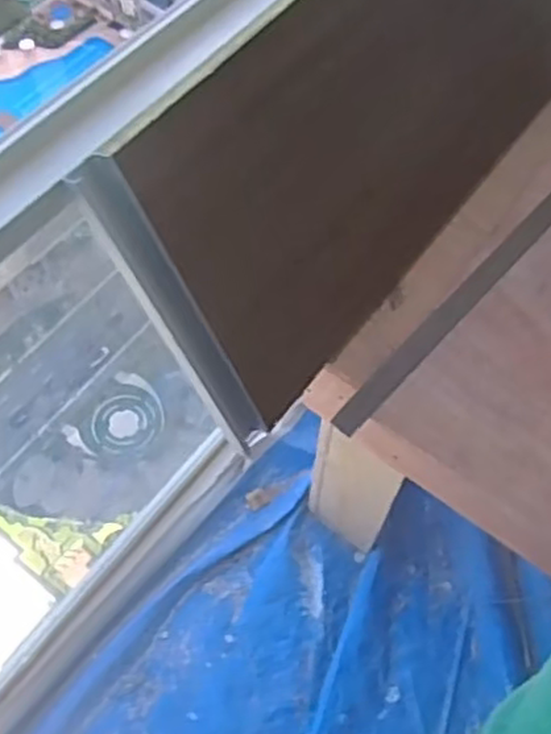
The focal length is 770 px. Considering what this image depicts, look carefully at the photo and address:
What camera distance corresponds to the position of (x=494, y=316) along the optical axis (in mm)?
891

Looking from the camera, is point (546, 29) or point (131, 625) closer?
point (546, 29)

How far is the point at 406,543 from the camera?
4.571ft

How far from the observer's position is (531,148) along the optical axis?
101.8 cm

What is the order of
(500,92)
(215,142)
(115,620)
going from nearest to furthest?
1. (215,142)
2. (500,92)
3. (115,620)

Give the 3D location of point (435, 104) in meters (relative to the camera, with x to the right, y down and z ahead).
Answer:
(0.184, -0.300, 0.879)

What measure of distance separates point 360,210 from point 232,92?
0.750ft

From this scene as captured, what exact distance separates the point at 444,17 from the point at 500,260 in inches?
11.02

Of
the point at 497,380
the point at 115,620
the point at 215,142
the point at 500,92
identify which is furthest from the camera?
the point at 115,620

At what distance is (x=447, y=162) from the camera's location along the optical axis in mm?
929

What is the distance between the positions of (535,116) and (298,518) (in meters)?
0.792

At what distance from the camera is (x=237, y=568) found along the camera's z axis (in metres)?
1.374

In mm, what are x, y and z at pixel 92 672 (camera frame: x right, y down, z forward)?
(-301, 507, 1295)

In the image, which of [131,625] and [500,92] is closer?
[500,92]

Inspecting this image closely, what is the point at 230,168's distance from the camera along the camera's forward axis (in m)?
0.682

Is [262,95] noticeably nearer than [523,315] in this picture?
Yes

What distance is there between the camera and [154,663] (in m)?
1.304

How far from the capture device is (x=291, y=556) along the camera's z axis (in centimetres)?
139.6

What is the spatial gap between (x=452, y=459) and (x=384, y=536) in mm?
615

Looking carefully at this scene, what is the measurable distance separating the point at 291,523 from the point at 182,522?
0.198 metres

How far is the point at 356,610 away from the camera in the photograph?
4.376 ft

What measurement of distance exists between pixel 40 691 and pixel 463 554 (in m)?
0.765

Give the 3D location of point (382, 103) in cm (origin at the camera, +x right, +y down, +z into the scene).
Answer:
(11.2, -27.4, 80.3)
